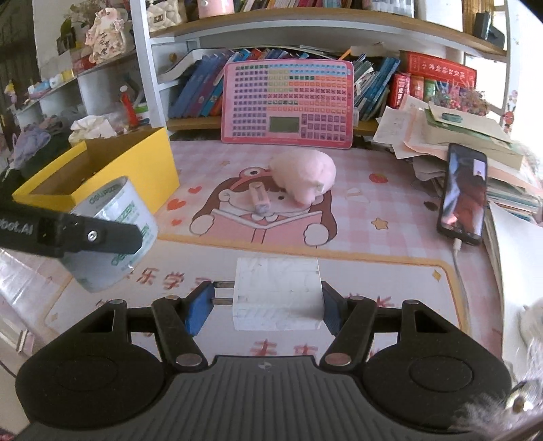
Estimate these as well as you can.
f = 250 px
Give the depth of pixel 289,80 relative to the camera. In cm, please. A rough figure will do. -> Roughly 52 centimetres.
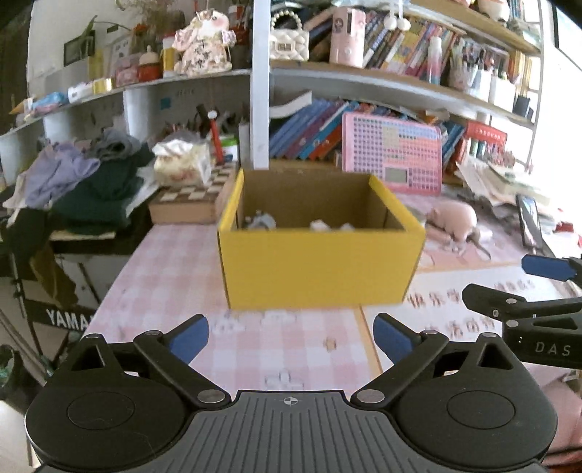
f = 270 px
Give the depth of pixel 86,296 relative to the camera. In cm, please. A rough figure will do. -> Roughly 100 centimetres.
